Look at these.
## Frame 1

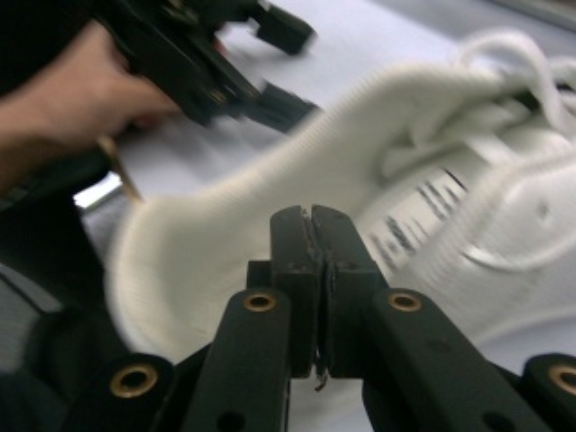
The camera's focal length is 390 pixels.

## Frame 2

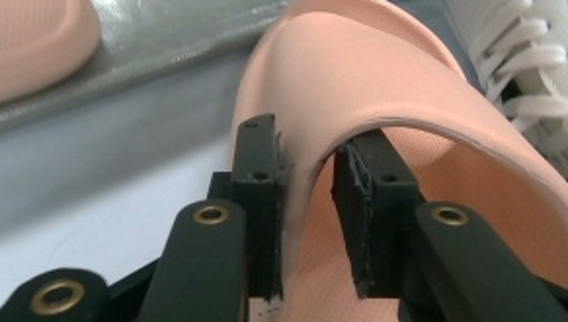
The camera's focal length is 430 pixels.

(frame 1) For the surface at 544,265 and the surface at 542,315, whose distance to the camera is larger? the surface at 542,315
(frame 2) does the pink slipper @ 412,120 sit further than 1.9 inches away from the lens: yes
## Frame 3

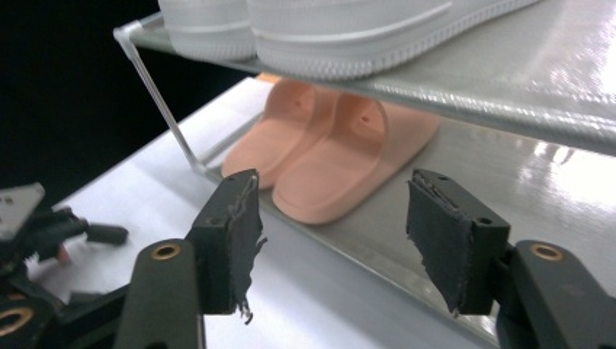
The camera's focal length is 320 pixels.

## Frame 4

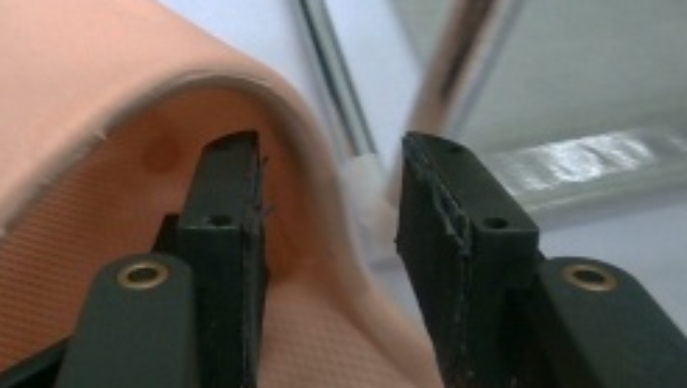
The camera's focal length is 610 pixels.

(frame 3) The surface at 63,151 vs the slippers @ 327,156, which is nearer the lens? the slippers @ 327,156
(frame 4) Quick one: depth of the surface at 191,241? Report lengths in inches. approx. 3.0 inches
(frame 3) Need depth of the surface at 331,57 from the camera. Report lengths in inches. approx. 5.6 inches
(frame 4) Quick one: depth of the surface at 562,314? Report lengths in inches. approx. 2.8 inches
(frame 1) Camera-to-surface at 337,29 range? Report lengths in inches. approx. 12.4 inches
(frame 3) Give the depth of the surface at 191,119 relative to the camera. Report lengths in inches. approx. 21.7 inches
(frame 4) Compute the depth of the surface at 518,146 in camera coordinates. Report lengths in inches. approx. 7.0 inches
